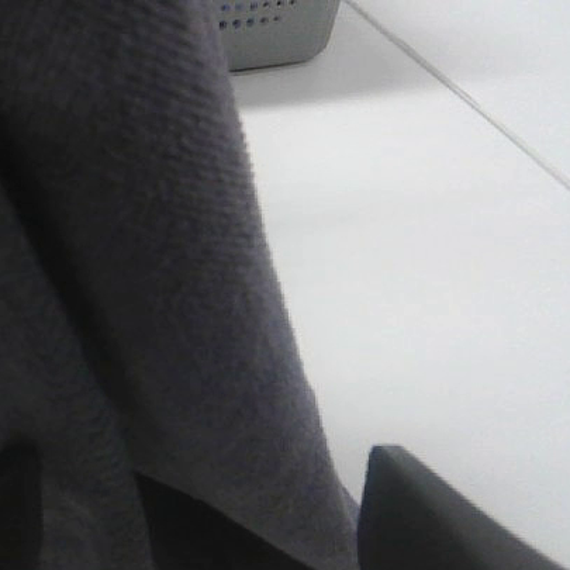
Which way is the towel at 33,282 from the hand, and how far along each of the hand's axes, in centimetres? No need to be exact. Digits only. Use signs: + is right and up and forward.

[-2, +4, -1]

